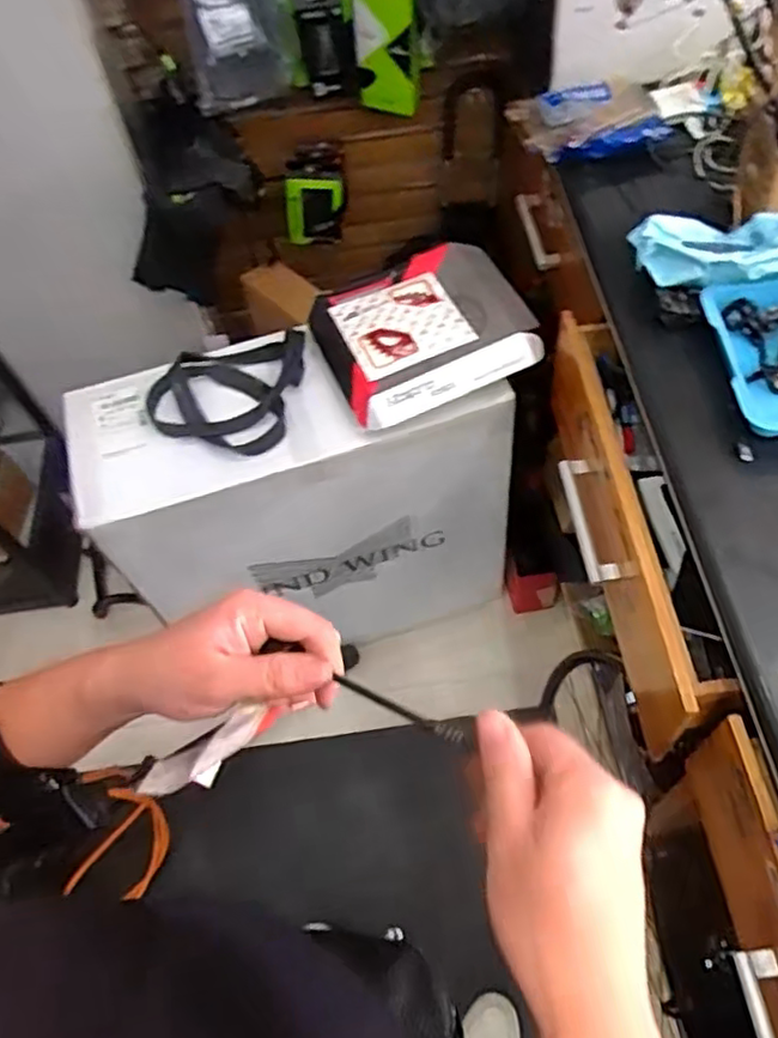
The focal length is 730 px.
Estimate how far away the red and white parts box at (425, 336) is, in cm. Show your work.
Edge pixels: (331, 373), (517, 293)
Actual span ≈ 30.8 cm
Span in pixels = √((517 − 331)² + (373 − 293)²) = 202 px
Distance from the camera = focal length × actual span ÷ span in pixels = 730 × 30.8 ÷ 202 = 111.3 cm
